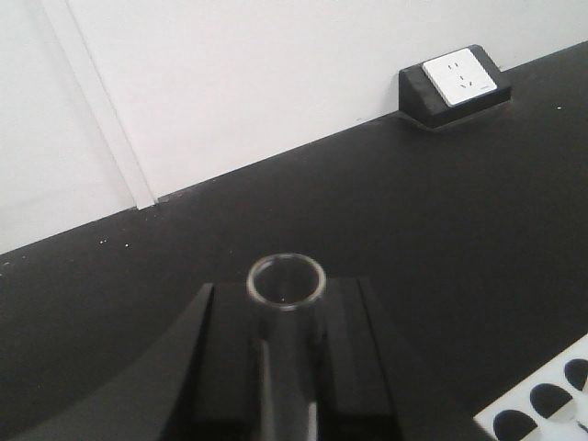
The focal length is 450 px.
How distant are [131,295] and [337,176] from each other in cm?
30.9

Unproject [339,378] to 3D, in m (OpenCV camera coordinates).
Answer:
(0.010, 0.032, 0.082)

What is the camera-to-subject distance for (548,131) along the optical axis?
0.637m

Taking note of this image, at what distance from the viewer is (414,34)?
2.307 ft

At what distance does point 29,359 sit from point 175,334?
0.463 meters

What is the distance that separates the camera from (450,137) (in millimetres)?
668

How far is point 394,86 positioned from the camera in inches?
29.01

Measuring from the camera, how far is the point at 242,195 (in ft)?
2.092

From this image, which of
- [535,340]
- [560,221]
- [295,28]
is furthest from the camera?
[295,28]

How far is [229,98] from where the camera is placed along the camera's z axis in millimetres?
639

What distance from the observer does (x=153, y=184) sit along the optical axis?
656 millimetres

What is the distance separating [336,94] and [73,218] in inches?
16.74

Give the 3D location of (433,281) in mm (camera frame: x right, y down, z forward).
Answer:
(150, 83, 461)

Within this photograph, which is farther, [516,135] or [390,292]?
[516,135]

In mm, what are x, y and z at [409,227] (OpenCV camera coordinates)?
(145, 32, 530)

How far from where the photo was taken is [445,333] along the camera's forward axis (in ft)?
1.350

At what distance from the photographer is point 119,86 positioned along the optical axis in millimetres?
574

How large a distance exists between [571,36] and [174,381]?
0.983 metres

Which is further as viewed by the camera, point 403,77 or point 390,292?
point 403,77

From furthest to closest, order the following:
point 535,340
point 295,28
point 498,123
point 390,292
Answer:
point 498,123 → point 295,28 → point 390,292 → point 535,340

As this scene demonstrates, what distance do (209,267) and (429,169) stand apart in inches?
12.53

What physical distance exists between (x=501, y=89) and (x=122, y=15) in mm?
553

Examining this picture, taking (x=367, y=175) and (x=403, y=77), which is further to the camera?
(x=403, y=77)
